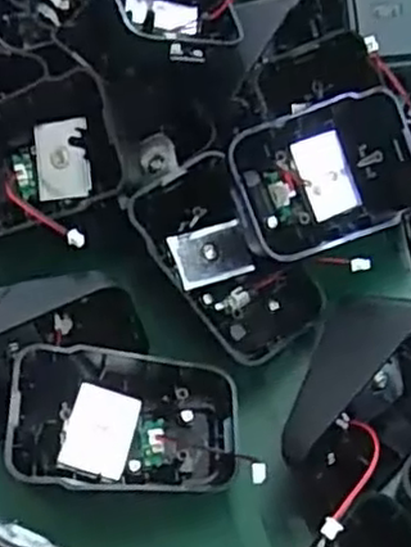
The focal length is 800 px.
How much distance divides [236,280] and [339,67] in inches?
3.46

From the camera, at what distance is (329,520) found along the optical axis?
8.30 inches

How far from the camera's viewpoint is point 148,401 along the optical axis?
26.6 cm

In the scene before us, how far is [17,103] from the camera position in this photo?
0.929 feet

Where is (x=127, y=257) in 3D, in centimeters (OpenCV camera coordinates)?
(-3.0, -0.6, 31.7)

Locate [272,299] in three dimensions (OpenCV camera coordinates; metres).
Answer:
(0.024, 0.010, 0.283)

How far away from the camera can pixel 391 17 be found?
329 millimetres

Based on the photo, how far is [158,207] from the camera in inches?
10.78

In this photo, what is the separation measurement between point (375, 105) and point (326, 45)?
0.039 meters

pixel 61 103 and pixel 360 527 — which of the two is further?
pixel 61 103

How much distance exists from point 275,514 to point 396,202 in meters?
0.112

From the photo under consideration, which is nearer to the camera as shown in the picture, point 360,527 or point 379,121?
point 360,527

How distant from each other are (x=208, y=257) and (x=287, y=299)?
0.032m

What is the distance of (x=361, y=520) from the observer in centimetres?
21.2

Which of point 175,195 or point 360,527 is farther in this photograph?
point 175,195

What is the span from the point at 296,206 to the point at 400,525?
0.112m

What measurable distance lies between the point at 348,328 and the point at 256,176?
5.9 centimetres

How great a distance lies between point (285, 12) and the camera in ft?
1.006

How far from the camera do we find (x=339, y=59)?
11.67 inches

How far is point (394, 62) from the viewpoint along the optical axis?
32.9cm

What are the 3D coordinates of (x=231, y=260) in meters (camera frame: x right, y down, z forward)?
(0.010, -0.005, 0.286)
